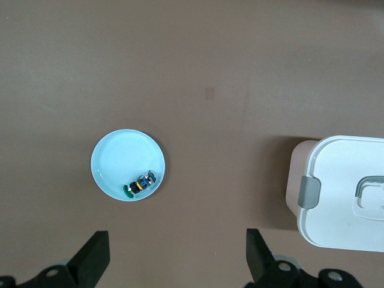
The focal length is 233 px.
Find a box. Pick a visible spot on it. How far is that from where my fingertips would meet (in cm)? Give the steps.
Where the fingertips would meet: at (179, 234), depth ≈ 16.4 cm
Box: at (342, 192), depth ≈ 45.5 cm
Forward = object depth - fingertip depth = 45.5 - 16.4 = 29.1 cm
Right of the fingertips ≈ 30.3 cm
Down from the fingertips ≈ 2.8 cm
Straight-line distance = sqrt(forward^2 + right^2 + down^2) = sqrt(29.1^2 + 30.3^2 + 2.8^2) = 42.1 cm
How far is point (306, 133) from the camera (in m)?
0.597
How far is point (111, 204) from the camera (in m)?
0.611
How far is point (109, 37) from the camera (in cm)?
55.5
